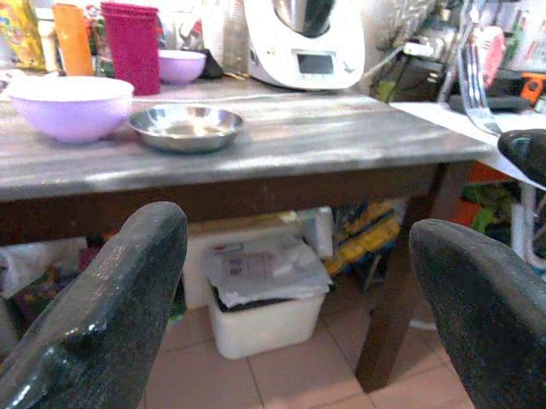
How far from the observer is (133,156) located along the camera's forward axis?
1.392 ft

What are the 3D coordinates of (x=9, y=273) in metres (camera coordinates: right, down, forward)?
(-0.668, 0.180, 0.859)

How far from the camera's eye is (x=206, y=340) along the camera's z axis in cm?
103.8

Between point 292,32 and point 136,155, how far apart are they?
1.863 feet

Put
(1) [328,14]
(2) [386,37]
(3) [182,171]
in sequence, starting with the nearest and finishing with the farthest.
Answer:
(3) [182,171] → (1) [328,14] → (2) [386,37]

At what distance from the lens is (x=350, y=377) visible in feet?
3.150

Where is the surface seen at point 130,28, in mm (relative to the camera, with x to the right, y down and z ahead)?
(-263, -314, 620)

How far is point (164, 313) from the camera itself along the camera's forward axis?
84mm

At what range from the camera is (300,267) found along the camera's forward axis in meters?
0.953

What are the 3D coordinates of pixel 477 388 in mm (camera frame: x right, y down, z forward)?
(43, 40, 72)

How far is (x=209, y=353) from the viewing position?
1001mm

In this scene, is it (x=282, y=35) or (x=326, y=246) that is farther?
(x=326, y=246)

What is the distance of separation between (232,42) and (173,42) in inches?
6.27

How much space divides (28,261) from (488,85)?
4.146 ft

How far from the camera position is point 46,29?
2.451 feet

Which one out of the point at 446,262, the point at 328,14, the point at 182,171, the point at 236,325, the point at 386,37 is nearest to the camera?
the point at 446,262

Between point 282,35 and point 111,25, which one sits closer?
point 111,25

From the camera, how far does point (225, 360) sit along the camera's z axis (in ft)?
3.231

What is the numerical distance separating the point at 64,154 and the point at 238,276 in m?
0.581

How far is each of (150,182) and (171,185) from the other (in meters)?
0.024

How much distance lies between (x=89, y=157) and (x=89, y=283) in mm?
406

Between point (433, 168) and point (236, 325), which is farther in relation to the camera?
point (236, 325)

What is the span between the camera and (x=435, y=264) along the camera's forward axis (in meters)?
0.088
